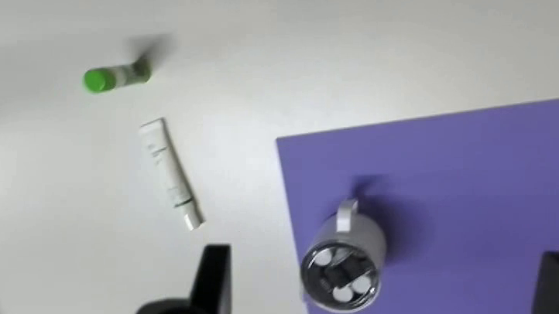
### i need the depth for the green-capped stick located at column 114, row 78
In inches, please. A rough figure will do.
Roughly 25 inches.

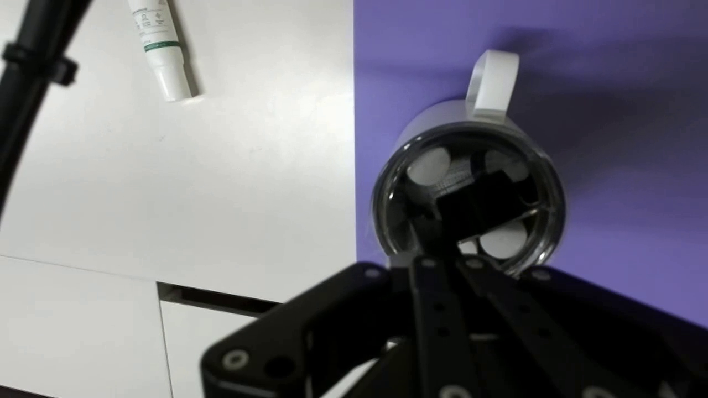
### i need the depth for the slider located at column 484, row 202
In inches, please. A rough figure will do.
Roughly 7 inches.

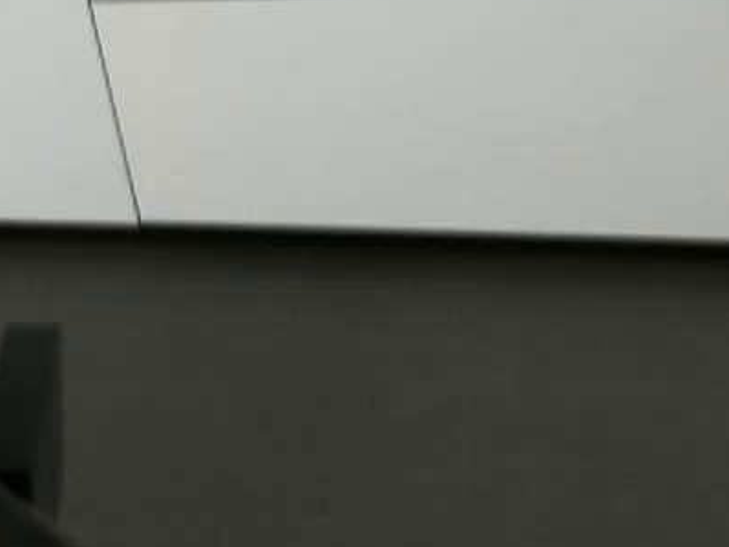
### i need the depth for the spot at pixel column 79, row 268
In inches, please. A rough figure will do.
Roughly 32 inches.

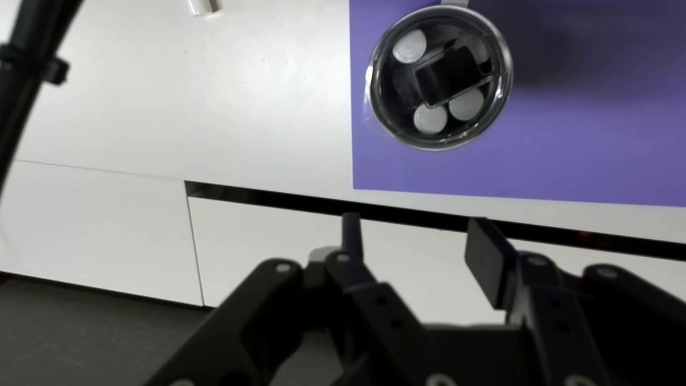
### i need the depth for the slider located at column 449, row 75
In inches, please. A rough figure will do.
Roughly 9 inches.

